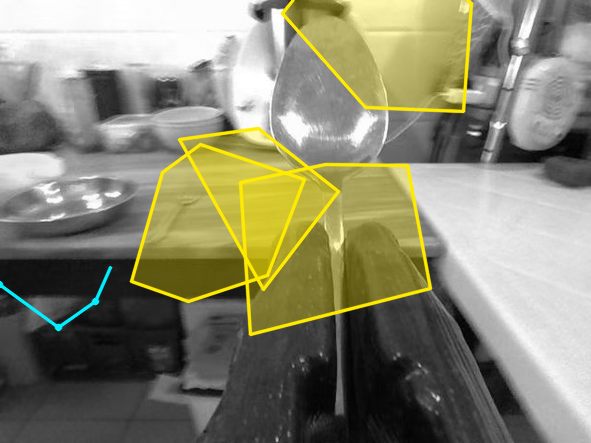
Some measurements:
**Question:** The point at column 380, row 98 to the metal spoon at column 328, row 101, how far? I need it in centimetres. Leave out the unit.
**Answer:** 1.7

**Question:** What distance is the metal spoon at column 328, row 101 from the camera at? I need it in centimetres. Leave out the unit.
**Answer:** 12.2

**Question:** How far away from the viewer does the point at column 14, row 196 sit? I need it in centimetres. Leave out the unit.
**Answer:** 47.6

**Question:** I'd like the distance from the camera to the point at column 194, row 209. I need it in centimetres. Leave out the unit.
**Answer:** 51.0

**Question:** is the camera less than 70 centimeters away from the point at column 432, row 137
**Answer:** no

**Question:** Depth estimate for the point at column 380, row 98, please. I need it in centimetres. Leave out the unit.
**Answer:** 12.3

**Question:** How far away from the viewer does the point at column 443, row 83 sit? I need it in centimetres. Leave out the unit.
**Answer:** 87.0

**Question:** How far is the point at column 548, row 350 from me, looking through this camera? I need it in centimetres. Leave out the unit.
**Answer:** 25.9

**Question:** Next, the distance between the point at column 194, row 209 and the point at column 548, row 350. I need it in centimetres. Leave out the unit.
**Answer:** 41.4

